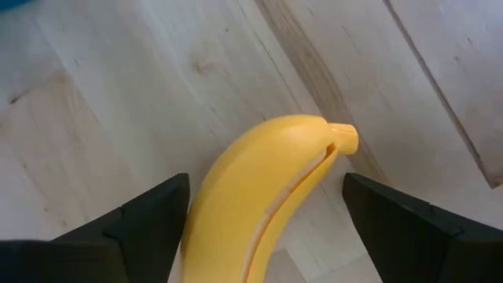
In camera coordinates, the banana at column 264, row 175 has a depth of 82 millimetres.
The TCP must translate sideways to align with the banana, by 6 millimetres to the left.
